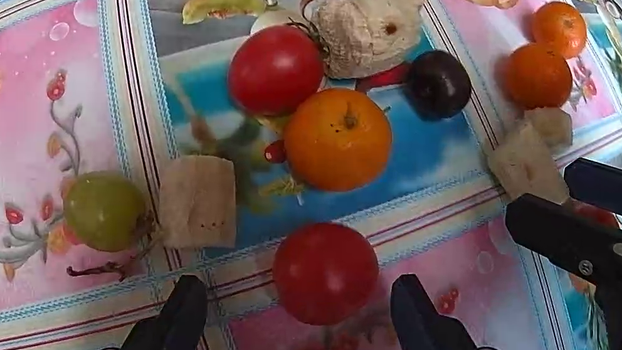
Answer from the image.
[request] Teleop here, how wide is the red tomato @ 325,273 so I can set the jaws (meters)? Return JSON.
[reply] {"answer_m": 0.032}
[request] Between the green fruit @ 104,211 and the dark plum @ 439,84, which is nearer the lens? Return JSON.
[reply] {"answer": "green fruit"}
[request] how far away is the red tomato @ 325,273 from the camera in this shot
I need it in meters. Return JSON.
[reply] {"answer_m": 0.107}
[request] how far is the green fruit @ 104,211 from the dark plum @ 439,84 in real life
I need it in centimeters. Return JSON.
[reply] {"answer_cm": 12.8}
